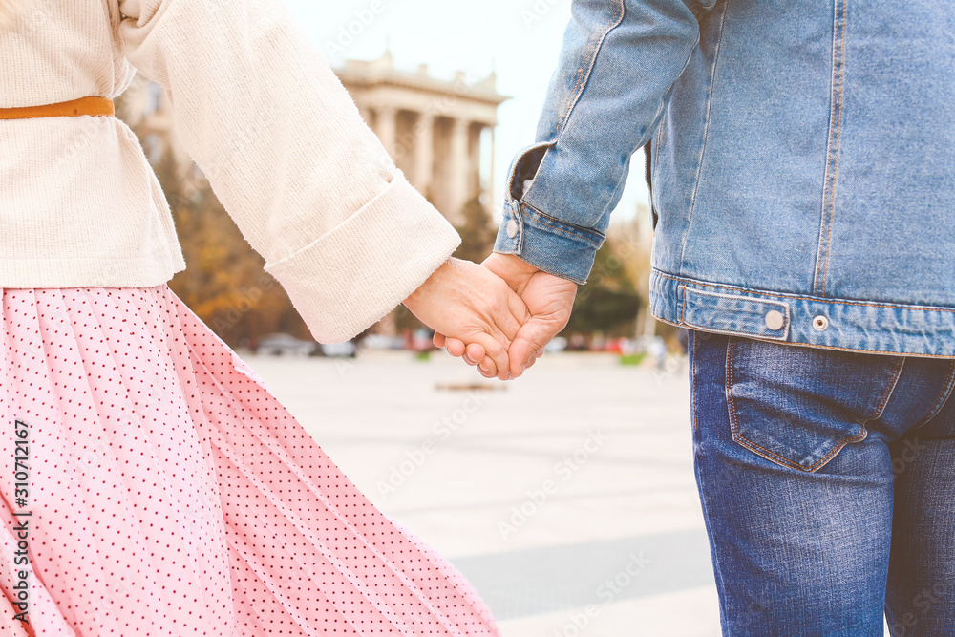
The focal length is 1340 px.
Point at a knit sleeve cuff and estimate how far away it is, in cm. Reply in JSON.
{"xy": [367, 263], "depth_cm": 116.3}
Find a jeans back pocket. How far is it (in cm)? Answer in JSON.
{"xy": [804, 398], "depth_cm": 113.6}
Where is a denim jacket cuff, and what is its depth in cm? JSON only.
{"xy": [547, 242], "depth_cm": 132.4}
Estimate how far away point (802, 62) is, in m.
1.159
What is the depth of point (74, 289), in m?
1.095
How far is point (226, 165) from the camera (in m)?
1.157
